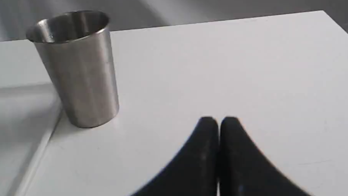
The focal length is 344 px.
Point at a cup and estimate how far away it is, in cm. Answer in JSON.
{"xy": [78, 69], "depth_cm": 37.5}
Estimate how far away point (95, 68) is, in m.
0.388
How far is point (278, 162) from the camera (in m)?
0.364
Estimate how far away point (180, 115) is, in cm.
43.8
